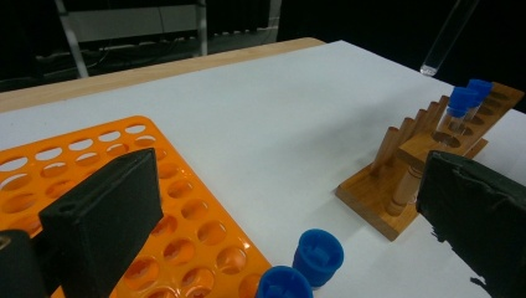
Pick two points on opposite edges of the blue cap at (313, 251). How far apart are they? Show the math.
Actual size ≈ 1.6 cm
Edge pixels: (300, 238), (334, 272)
Size in the image = √((334 - 300)² + (272 - 238)²) = 48 px
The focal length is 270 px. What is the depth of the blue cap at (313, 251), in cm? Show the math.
Depth = focal length × actual size / size in the image = 270 × 1.6 / 48 = 9.0 cm
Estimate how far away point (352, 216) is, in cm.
25.6
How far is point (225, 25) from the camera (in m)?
2.411
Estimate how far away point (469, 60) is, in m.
0.840
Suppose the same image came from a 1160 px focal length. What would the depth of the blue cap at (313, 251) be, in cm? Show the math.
Depth = focal length × actual size / size in the image = 1160 × 1.6 / 48 = 38.7 cm
